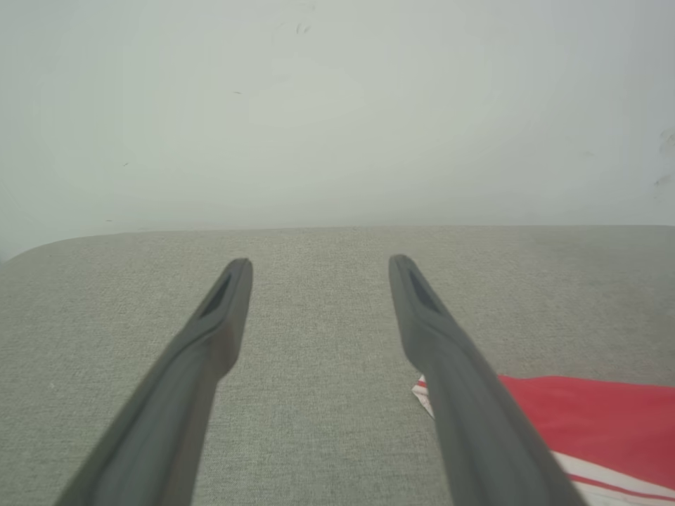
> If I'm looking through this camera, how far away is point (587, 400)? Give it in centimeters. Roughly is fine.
25 cm
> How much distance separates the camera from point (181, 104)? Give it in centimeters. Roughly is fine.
56 cm
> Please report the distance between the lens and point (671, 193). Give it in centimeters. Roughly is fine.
71 cm
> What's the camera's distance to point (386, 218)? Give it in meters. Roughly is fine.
0.70 m
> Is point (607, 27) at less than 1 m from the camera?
Yes
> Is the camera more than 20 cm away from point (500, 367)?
Yes
